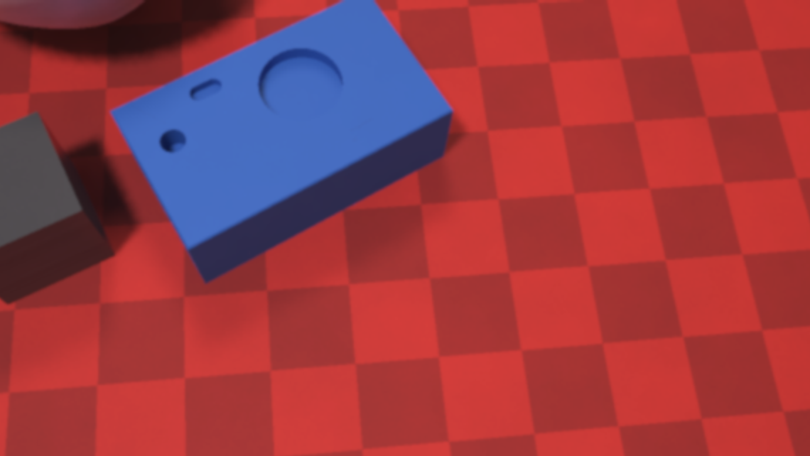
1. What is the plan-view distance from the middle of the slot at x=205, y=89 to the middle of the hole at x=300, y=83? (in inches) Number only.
1.1
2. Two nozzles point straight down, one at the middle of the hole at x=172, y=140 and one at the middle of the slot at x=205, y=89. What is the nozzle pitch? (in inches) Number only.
0.8
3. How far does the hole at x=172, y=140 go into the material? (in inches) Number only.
0.3
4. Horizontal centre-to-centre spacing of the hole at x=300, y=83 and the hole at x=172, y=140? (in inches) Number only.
1.6
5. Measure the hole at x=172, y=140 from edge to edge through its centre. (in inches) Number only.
0.3
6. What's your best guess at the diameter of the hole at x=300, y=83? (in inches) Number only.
1.0
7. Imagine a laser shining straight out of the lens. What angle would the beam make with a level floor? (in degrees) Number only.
67
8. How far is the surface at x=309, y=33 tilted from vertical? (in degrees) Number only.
90
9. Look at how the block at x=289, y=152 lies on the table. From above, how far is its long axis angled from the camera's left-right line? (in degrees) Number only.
32
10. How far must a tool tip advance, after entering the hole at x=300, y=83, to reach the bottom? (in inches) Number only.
0.2
